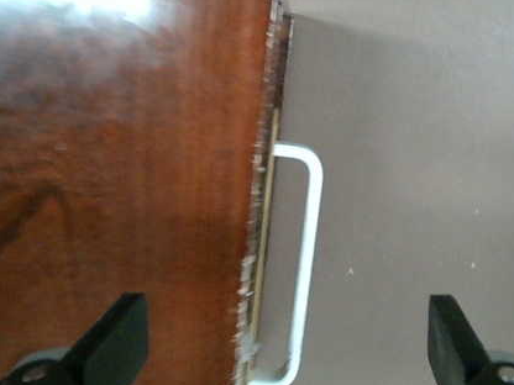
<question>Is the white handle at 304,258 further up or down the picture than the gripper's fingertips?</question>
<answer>Up</answer>
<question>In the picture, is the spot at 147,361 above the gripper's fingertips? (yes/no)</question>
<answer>No</answer>
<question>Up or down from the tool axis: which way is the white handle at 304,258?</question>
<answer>down</answer>
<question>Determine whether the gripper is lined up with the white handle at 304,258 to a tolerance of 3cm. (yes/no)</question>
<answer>No</answer>
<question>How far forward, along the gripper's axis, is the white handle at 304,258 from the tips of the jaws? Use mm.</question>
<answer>294</answer>
